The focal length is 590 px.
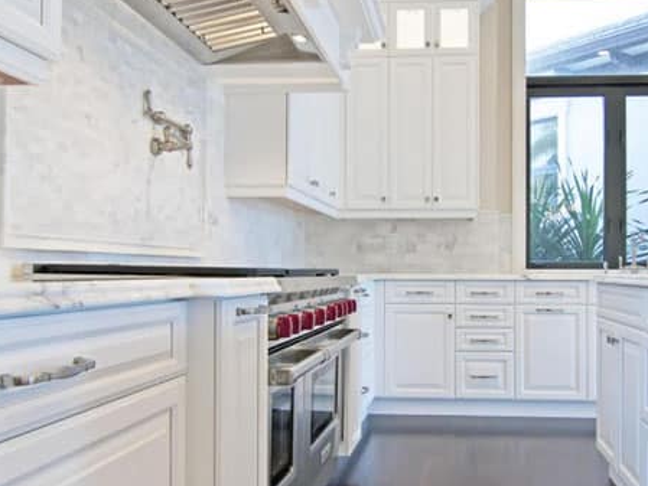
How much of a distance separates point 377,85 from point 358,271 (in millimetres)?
1313

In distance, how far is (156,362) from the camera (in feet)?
3.92

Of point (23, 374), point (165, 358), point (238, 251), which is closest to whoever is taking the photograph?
point (23, 374)

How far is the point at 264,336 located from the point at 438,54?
301 centimetres

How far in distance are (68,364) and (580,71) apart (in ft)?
14.2

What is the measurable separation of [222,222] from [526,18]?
9.46 feet

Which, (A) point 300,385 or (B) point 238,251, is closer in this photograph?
(A) point 300,385

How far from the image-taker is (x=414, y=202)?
13.2ft

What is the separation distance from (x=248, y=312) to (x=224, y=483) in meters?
0.39

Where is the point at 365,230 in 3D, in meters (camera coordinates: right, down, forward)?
(0.33, -0.09, 4.36)

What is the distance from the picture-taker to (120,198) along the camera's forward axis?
2082 millimetres

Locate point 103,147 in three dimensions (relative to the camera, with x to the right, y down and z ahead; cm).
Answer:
(-67, -29, 199)

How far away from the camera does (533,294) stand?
3570mm

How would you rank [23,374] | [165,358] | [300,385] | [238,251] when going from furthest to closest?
[238,251] > [300,385] > [165,358] > [23,374]

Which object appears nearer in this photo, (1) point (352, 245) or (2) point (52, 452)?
(2) point (52, 452)

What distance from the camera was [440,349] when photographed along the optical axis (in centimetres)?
366

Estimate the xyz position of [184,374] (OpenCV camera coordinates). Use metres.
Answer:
(-0.28, 0.28, 1.29)

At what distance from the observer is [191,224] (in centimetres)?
261

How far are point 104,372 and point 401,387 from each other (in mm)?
2884

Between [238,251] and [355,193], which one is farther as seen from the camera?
[355,193]

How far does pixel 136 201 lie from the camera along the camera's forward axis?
2.19 metres

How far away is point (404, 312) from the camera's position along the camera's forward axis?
12.2ft

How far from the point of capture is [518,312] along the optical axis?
3582 millimetres
